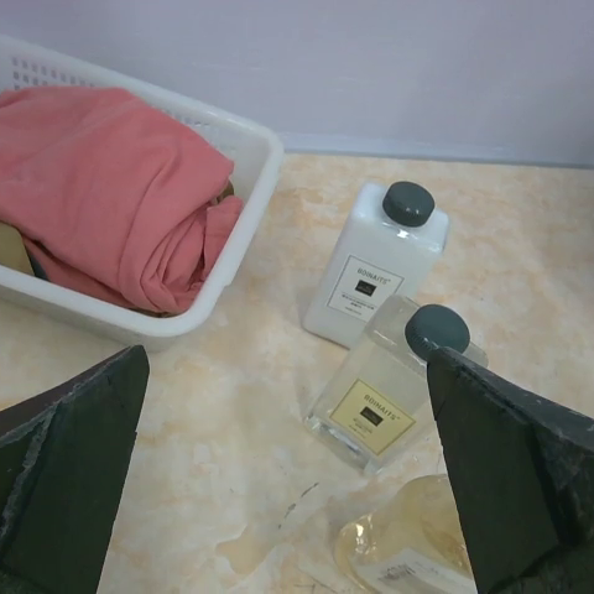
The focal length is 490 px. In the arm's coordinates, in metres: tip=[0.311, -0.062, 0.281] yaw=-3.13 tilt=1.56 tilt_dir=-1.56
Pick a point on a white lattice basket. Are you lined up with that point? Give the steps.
White lattice basket: at (248, 142)
Going straight down, the gripper lands at: (221, 550)
Error right in the image ≈ -0.016 m (measured in the arm's xy plane; from this camera angle, the point appears right of the landing spot)
Error up in the image ≈ 0.346 m
Image right, in the arm's axes = (cos(yaw), sin(yaw)) = (cos(-3.13), sin(-3.13)) = (-1.000, -0.012)
Image up, in the arm's axes = (-sin(yaw), cos(yaw)) = (0.012, -1.000)
Move = error right × image right + error up × image up = -0.016 × (-1.000, -0.012) + 0.346 × (0.012, -1.000) = (0.020, -0.346) m
Target = tip + move = (0.311, -0.062) + (0.020, -0.346) = (0.331, -0.408) m
Distance to move = √(0.020² + (-0.346)²) = 0.347 m
Lined up (within 0.02 m)? 0.347 ≥ 0.02, so no
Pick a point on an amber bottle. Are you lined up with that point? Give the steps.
Amber bottle: at (415, 551)
Going straight down, the gripper lands at: (221, 550)
Error right in the image ≈ 0.094 m
Error up in the image ≈ -0.021 m
Image right, in the arm's axes = (cos(yaw), sin(yaw)) = (cos(-3.13), sin(-3.13)) = (-1.000, -0.012)
Image up, in the arm's axes = (-sin(yaw), cos(yaw)) = (0.012, -1.000)
Move = error right × image right + error up × image up = 0.094 × (-1.000, -0.012) + (-0.021) × (0.012, -1.000) = (-0.094, 0.020) m
Target = tip + move = (0.311, -0.062) + (-0.094, 0.020) = (0.217, -0.042) m
Distance to move = √((-0.094)² + 0.020²) = 0.096 m
Lined up (within 0.02 m)? 0.096 ≥ 0.02, so no
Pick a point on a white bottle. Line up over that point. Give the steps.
White bottle: at (378, 266)
Going straight down, the gripper lands at: (221, 550)
Error right in the image ≈ 0.093 m
Error up in the image ≈ 0.178 m
Image right, in the arm's axes = (cos(yaw), sin(yaw)) = (cos(-3.13), sin(-3.13)) = (-1.000, -0.012)
Image up, in the arm's axes = (-sin(yaw), cos(yaw)) = (0.012, -1.000)
Move = error right × image right + error up × image up = 0.093 × (-1.000, -0.012) + 0.178 × (0.012, -1.000) = (-0.091, -0.179) m
Target = tip + move = (0.311, -0.062) + (-0.091, -0.179) = (0.220, -0.241) m
Distance to move = √((-0.091)² + (-0.179)²) = 0.201 m
Lined up already (within 0.02 m)? 0.201 ≥ 0.02, so no
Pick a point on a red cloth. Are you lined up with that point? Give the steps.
Red cloth: at (81, 173)
Going straight down, the gripper lands at: (221, 550)
Error right in the image ≈ -0.147 m
Error up in the image ≈ 0.242 m
Image right, in the arm's axes = (cos(yaw), sin(yaw)) = (cos(-3.13), sin(-3.13)) = (-1.000, -0.012)
Image up, in the arm's axes = (-sin(yaw), cos(yaw)) = (0.012, -1.000)
Move = error right × image right + error up × image up = -0.147 × (-1.000, -0.012) + 0.242 × (0.012, -1.000) = (0.150, -0.240) m
Target = tip + move = (0.311, -0.062) + (0.150, -0.240) = (0.461, -0.302) m
Distance to move = √(0.150² + (-0.240)²) = 0.283 m
Lined up (within 0.02 m)? 0.283 ≥ 0.02, so no
